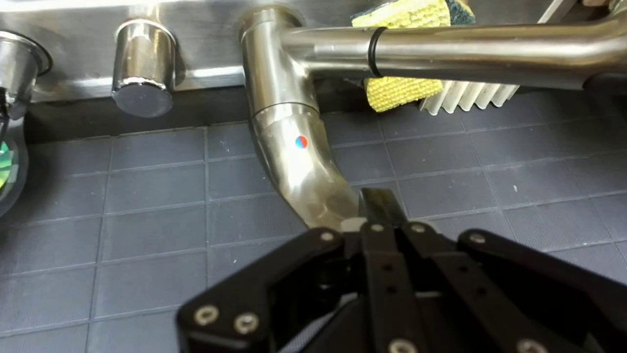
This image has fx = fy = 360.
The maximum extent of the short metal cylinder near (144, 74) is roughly 3.1 inches.
